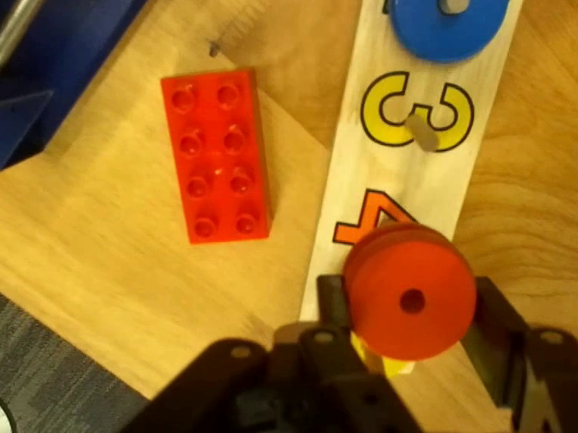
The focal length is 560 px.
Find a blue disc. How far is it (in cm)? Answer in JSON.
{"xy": [450, 7], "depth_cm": 16.9}
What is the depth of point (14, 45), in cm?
15.7
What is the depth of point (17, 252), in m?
0.243
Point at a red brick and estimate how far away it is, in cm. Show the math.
Location: (218, 156)
Opposite edges: (207, 73), (228, 242)
Size in pixels = √((228 - 207)² + (242 - 73)²) = 170 px
Actual size ≈ 6.3 cm
Distance from the camera = focal length · actual size / size in pixels = 560 · 6.3 / 170 = 20.8 cm
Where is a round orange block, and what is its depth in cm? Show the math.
Location: (416, 318)
Opposite edges: (397, 222), (423, 360)
Size in pixels = √((423 - 397)² + (360 - 222)²) = 140 px
Actual size ≈ 4.3 cm
Distance from the camera = focal length · actual size / size in pixels = 560 · 4.3 / 140 = 17.2 cm
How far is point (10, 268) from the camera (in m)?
0.246
